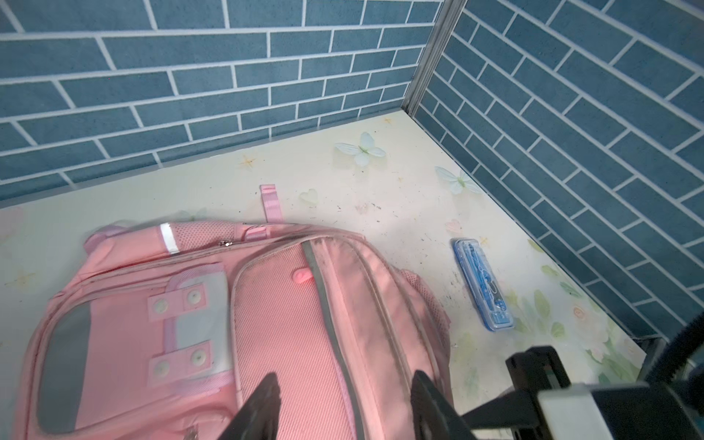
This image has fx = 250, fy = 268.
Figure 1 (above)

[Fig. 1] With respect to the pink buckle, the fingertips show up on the right side of the frame.
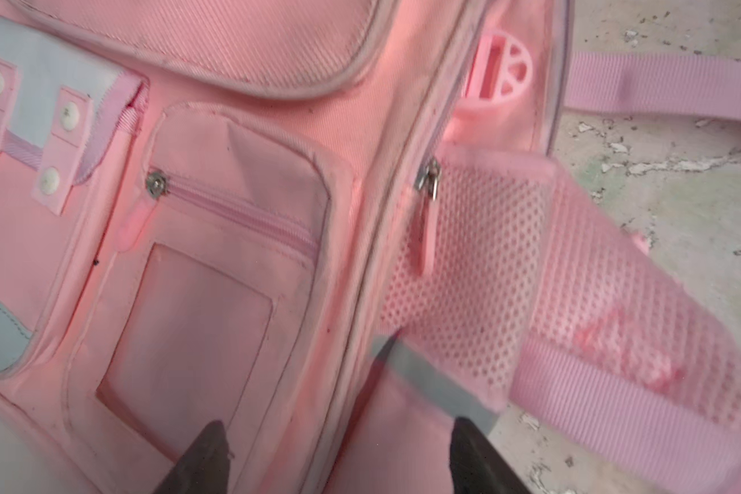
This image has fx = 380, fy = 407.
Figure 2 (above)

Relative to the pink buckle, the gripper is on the right.
